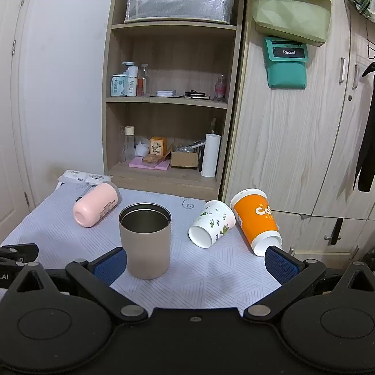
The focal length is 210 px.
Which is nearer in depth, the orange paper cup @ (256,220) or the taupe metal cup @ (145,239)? The taupe metal cup.
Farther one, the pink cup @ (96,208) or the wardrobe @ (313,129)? The wardrobe.
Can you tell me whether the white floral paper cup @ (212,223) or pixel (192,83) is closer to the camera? The white floral paper cup @ (212,223).
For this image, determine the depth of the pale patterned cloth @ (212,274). Roughly 335 millimetres.
